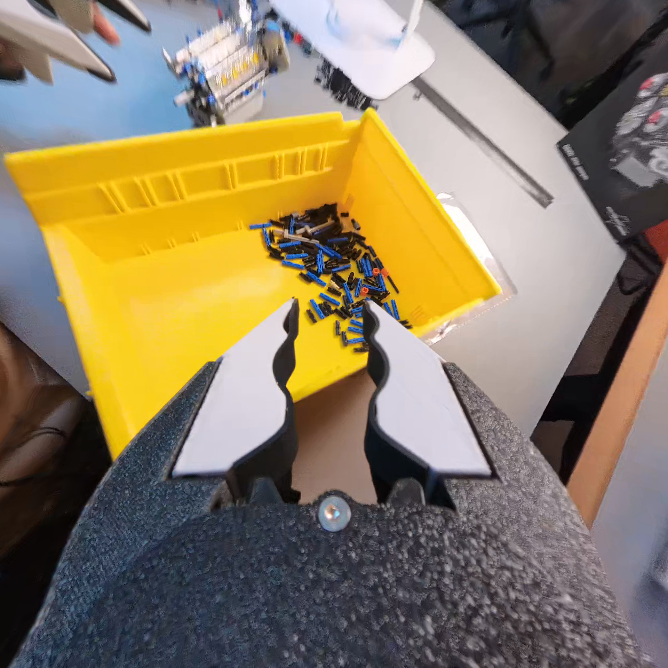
**What's the distance to point (389, 20) from the camera position? Roughly is fine. Tell me briefly.**
Roughly 17 in.

**Could you tell me how far apart point (597, 109) and point (521, 365) really are? Roughly is fine. Tell me briefly.**
Just about 16 in.

**Find the real distance, not the image one, between point (408, 417) and point (490, 346). Roughly is fine. Answer in a sentence.**
It's about 13 in.

**What distance separates point (112, 478) from point (490, 461)? Roughly is fine. Tell me briefly.**
About 3 in, straight-line.

**Work out which of point (597, 109) and point (490, 346) is closer to the camera. Tell me briefly.**
Going with point (490, 346).

**Estimate how far from the lens point (408, 417) is. Roughly is fine. Tell me briefly.**
3 in.

**Give me the difference in range between point (521, 365) and point (490, 461), the first being farther. Roughly is fine. Tell me briefly.**
Roughly 11 in.

